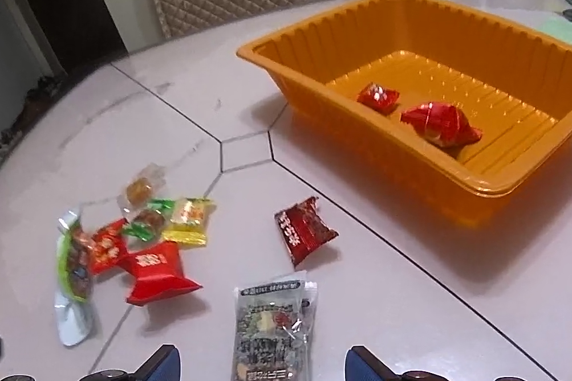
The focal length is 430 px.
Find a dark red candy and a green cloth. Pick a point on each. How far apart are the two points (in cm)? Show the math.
Dark red candy: at (302, 226), depth: about 27.6 cm
Green cloth: at (559, 24), depth: about 36.4 cm
Gap across the image: about 41.9 cm
Depth gap = 36.4 - 27.6 = 8.8 cm
Straight-line distance = sqrt(gap across the image^2 + depth gap^2) = sqrt(41.9^2 + 8.8^2) = 42.8 cm
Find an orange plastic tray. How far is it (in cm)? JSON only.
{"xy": [527, 87], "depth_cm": 30.8}
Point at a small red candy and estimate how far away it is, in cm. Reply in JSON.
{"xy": [441, 124], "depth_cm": 27.1}
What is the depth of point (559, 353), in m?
0.189
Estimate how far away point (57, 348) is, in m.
0.282
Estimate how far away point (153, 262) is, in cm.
26.9
